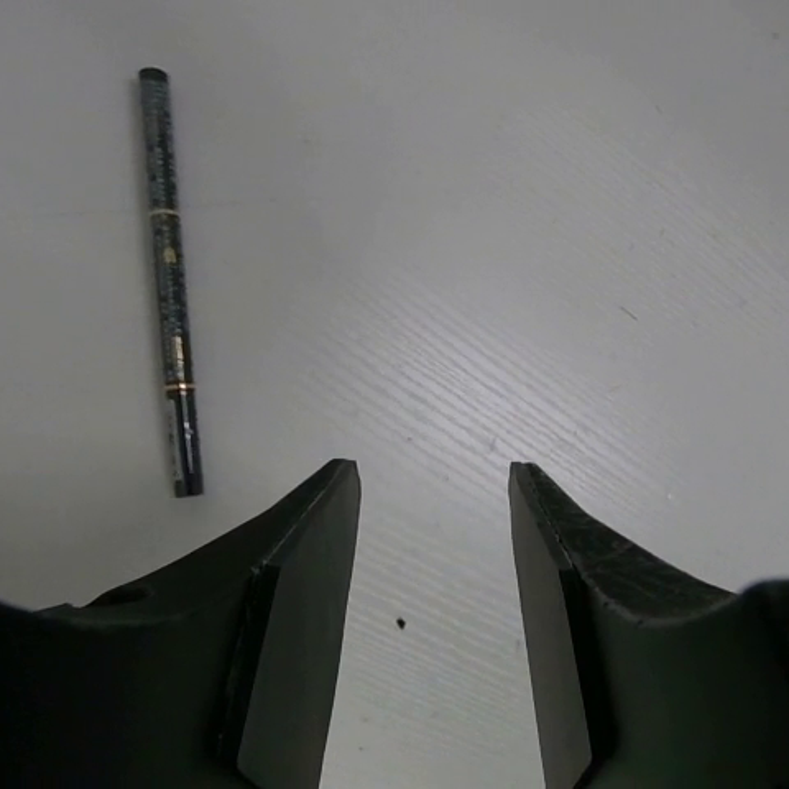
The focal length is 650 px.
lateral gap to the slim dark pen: 4 in to the left
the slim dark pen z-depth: 8 in
